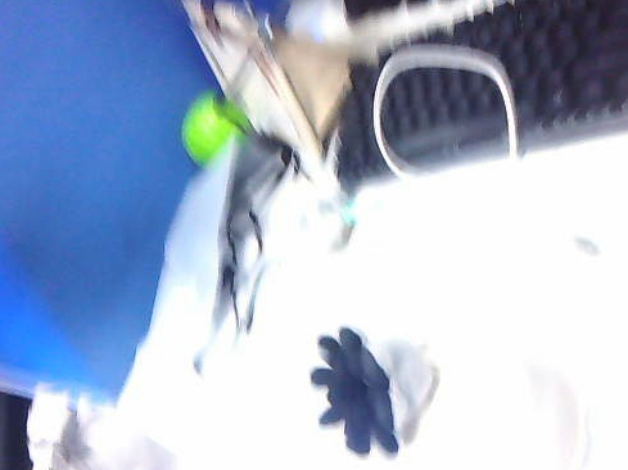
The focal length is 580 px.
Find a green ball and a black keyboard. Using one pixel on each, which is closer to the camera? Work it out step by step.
Green ball: pixel (212, 122), depth ≈ 66.3 cm
Black keyboard: pixel (614, 52), depth ≈ 39.3 cm
Comparison: 39.3 < 66.3
Closer: black keyboard
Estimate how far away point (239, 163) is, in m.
0.652
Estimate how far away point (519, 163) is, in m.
0.457
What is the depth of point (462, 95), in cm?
47.2
